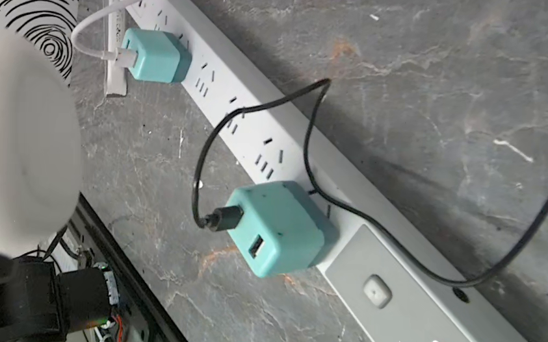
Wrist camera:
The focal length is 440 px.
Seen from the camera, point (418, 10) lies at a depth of 0.260 m.
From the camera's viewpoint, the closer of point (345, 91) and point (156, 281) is point (345, 91).
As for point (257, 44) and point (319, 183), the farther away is point (257, 44).
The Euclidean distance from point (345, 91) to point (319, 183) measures 0.058 m.
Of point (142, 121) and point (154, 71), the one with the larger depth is point (142, 121).
